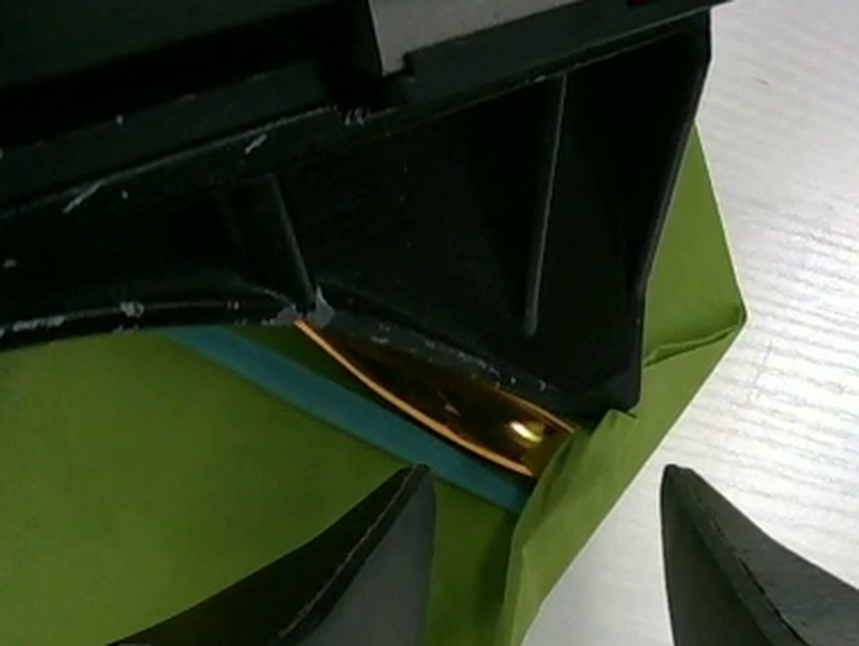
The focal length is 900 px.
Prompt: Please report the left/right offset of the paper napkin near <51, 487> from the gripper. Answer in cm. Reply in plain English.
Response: Compared with the fingertips, the paper napkin near <51, 487> sits off to the side by 11.2 cm left.

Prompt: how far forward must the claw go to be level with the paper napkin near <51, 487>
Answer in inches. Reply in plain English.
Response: Along the tool axis, the paper napkin near <51, 487> sits beyond the tool tip by 1.1 in.

